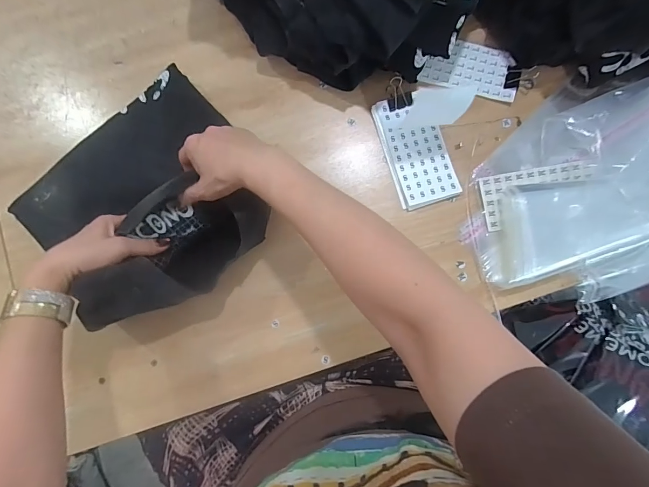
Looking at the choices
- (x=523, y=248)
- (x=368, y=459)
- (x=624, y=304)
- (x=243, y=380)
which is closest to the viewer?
(x=368, y=459)

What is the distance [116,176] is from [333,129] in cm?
27.6

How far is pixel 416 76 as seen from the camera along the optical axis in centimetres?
45.6

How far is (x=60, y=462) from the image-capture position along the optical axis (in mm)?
275

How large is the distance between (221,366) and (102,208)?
0.24m

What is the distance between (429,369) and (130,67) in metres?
0.52

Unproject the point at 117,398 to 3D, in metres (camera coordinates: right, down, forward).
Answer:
(-0.250, 0.187, 0.430)

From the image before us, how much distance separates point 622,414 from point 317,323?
1075 mm

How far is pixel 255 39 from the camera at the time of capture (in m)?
0.44

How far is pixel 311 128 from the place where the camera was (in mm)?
465

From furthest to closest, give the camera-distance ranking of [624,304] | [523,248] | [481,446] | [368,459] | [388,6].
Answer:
[624,304] > [523,248] > [388,6] > [368,459] > [481,446]

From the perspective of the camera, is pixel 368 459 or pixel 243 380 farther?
pixel 243 380

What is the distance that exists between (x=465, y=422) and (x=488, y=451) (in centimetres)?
1.6

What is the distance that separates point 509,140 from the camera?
1.480ft

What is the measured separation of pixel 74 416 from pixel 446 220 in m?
0.51

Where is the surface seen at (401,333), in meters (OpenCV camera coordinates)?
(0.052, 0.062, 0.243)

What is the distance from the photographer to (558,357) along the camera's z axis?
108.8cm

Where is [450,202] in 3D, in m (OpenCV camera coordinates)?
(0.157, -0.051, 0.444)

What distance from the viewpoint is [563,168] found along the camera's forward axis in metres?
0.43

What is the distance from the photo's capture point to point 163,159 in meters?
0.45

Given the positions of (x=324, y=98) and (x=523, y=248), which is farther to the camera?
(x=324, y=98)

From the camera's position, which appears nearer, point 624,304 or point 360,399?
point 360,399

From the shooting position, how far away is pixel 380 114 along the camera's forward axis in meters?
0.45
